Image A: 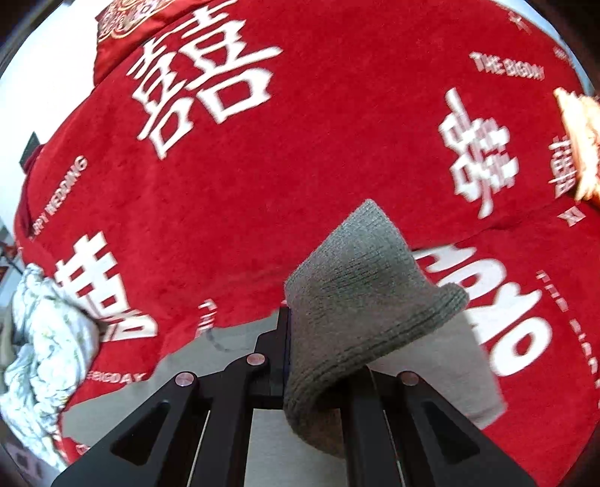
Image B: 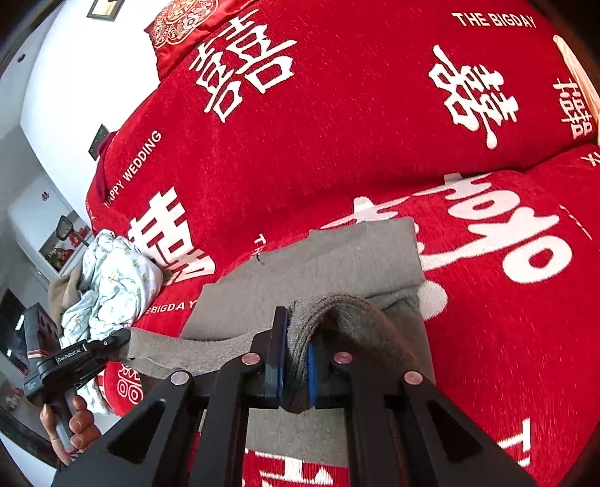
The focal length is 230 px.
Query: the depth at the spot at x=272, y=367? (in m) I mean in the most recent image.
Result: roughly 0.075m
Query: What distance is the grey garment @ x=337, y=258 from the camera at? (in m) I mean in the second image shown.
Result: roughly 0.327m
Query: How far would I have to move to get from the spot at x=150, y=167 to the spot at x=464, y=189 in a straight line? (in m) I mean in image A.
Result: roughly 0.492m
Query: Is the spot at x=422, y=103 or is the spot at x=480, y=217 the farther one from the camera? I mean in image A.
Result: the spot at x=480, y=217
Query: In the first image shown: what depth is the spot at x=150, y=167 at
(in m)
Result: roughly 0.297m
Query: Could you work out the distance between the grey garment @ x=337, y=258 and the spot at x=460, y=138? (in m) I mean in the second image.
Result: roughly 0.303m
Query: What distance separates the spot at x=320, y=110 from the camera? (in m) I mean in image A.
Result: roughly 0.253m
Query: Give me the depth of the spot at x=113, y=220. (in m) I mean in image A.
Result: roughly 0.352m
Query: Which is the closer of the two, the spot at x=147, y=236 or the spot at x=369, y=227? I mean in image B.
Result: the spot at x=369, y=227
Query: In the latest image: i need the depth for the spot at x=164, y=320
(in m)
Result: roughly 0.511m
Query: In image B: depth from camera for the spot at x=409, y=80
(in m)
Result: roughly 0.270m
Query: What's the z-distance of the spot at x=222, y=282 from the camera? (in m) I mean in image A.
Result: roughly 0.365m
